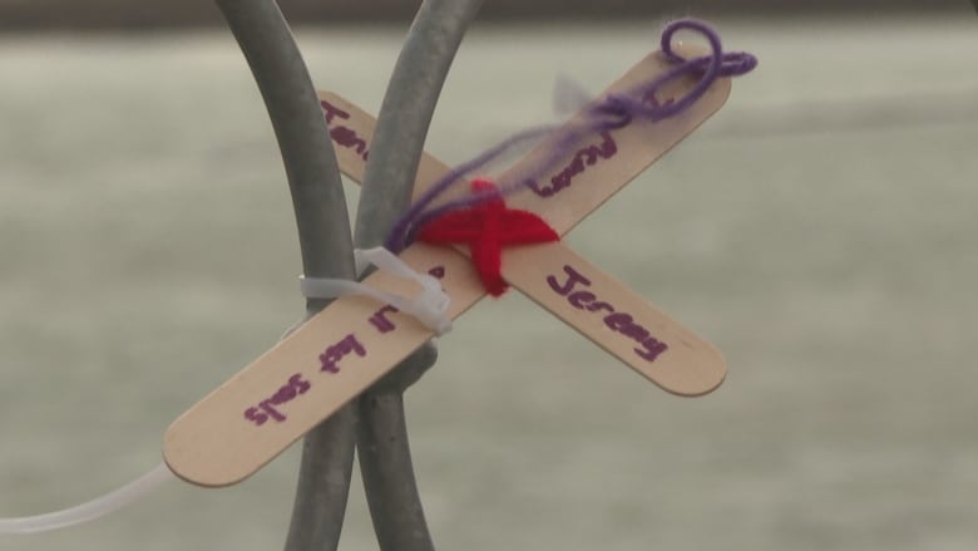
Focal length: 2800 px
1. Checking: how far is the spot at pixel (x=341, y=283) from the red yarn at (x=488, y=234)? Reply in plain English.
Straight-line distance, the spot at pixel (x=341, y=283) to the red yarn at (x=488, y=234): 0.041 m.
2. Can you measure the spot at pixel (x=552, y=256) to the popsicle stick at (x=379, y=347)? Reply in plain English.
The actual distance between the spot at pixel (x=552, y=256) and the popsicle stick at (x=379, y=347) is close to 0.054 m.
3. The popsicle stick at (x=379, y=347): more than 0.27 m from the lens or not? Yes or no?
yes
4. How far into the scene is the white zip tie at (x=395, y=266), counting from the camera? Reply in plain English.
From the lens, the white zip tie at (x=395, y=266) is about 0.632 m away.
5. Camera-to-spot at pixel (x=552, y=256) range? Reply in plain English.
The spot at pixel (x=552, y=256) has a depth from the camera of 0.649 m.
6. depth from camera for the red yarn at (x=488, y=234)
Reply in plain English.
Relative to the camera, the red yarn at (x=488, y=234) sits at a depth of 0.641 m.
